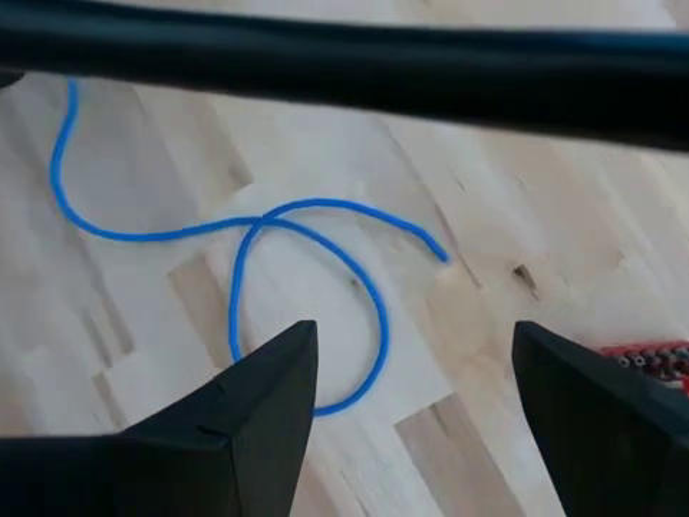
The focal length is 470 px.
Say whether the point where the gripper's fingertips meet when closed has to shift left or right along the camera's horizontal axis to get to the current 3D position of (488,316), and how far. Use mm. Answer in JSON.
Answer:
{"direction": "right", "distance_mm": 69}

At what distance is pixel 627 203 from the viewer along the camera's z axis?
0.26 meters

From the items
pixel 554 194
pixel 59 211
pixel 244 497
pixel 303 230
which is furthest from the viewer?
pixel 59 211

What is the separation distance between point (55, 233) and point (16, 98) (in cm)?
10.8

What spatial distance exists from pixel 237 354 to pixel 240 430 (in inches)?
10.13

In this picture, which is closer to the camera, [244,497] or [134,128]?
[244,497]

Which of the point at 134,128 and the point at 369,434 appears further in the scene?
the point at 134,128

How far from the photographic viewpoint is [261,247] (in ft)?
1.01

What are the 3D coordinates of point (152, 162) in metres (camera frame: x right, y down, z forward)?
(-0.133, -0.066, 0.329)

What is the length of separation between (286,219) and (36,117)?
0.694 feet

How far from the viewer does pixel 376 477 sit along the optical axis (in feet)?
0.94

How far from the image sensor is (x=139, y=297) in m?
0.33

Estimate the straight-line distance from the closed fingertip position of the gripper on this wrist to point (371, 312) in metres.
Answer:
0.18

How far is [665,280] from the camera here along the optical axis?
250 millimetres

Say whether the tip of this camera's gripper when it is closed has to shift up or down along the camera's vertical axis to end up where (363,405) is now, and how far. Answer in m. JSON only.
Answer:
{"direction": "down", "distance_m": 0.074}

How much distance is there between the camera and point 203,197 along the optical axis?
319mm

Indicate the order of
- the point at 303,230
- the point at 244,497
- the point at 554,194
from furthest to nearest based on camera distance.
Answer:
the point at 303,230
the point at 554,194
the point at 244,497

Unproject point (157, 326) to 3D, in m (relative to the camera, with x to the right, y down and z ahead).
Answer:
(-0.128, 0.047, 0.325)

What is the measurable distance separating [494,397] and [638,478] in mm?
222

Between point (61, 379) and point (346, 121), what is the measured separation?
27.3 cm

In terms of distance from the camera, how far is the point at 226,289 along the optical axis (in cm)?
31.3

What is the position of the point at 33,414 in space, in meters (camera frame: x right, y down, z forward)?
(-0.225, 0.113, 0.347)

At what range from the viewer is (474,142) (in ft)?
0.91

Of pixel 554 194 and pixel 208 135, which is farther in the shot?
pixel 208 135

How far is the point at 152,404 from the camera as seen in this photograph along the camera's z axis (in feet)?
1.06

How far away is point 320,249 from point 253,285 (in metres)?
0.05

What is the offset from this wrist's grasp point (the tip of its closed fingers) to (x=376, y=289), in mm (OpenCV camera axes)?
(3, 1, 181)
